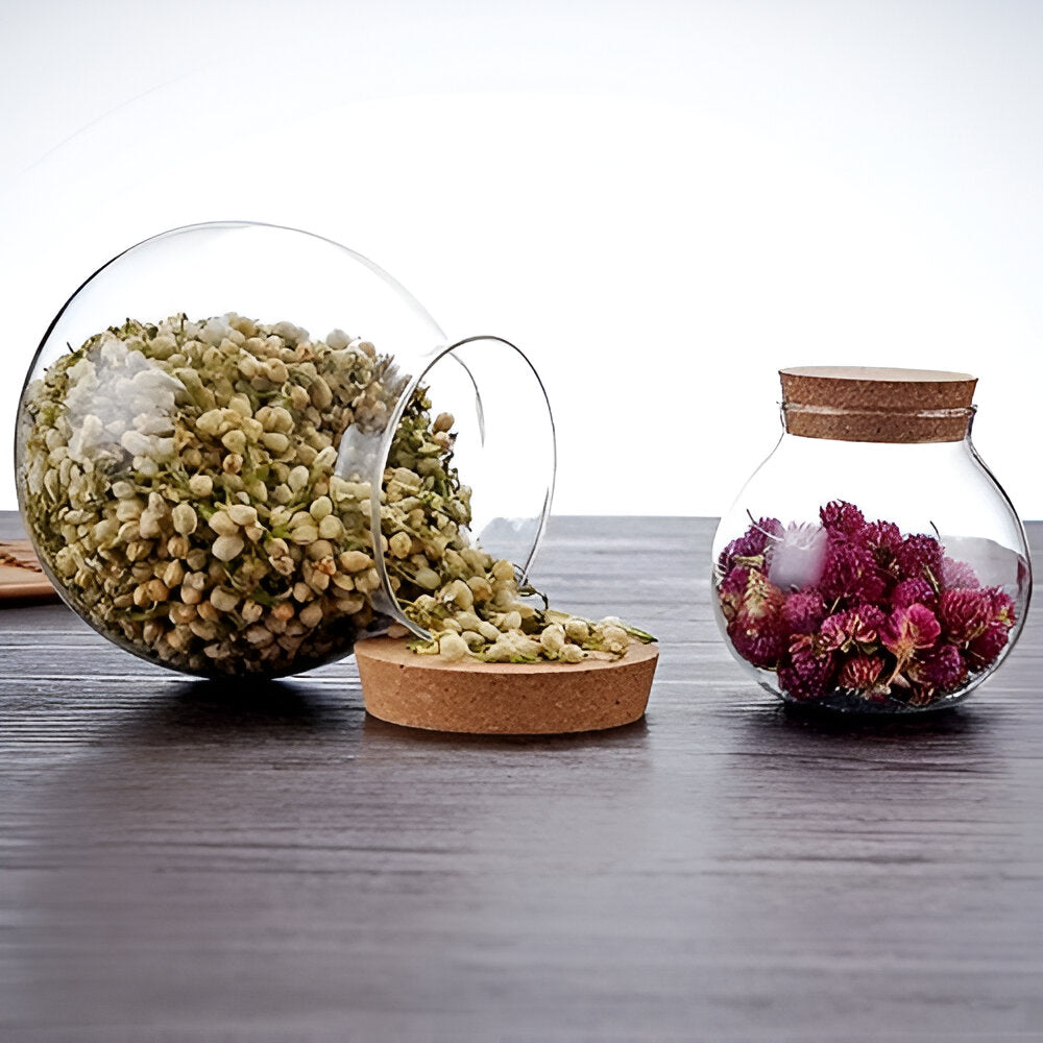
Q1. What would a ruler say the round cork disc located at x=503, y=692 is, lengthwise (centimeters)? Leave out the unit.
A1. 9.4

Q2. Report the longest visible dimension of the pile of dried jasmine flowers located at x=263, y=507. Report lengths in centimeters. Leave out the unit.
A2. 22.5

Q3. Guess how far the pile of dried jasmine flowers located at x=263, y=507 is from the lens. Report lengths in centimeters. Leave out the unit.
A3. 79.5

